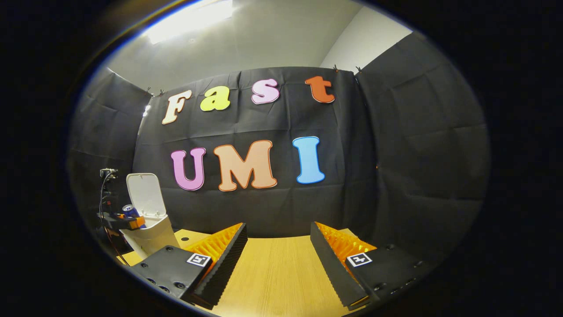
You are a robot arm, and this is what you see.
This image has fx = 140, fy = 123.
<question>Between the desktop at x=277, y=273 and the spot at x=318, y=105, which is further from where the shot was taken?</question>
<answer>spot at x=318, y=105</answer>
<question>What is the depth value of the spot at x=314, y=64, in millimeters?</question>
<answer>1722</answer>
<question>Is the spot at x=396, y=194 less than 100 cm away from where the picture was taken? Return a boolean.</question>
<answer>True</answer>
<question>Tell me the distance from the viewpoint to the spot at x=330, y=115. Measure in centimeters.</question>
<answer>84.2</answer>
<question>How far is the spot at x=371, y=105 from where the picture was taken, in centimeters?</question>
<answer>78.5</answer>
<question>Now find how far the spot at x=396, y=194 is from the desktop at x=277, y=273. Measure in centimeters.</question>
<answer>79.6</answer>
